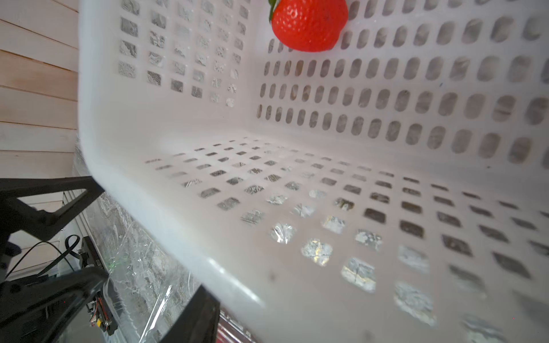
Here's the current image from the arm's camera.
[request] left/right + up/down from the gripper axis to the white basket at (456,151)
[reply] Aligning the claw with the white basket at (456,151) in the tool frame takes 10.0 centimetres right and 5.1 centimetres up.
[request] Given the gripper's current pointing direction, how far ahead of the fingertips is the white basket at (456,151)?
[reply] Depth-wise, along the approach, the white basket lies in front of the fingers by 3.1 centimetres.
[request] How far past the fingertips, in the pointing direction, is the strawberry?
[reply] Only counting the approach direction, the strawberry is forward of the fingertip plane by 7.1 centimetres.
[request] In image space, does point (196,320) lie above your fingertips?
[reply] No.
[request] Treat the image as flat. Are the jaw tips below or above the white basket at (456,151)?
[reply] In the image, the jaw tips are below the white basket at (456,151).
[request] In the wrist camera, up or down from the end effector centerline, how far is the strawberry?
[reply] The TCP, moving up or down in the tool frame to center on the strawberry, needs to go 10.9 centimetres up.
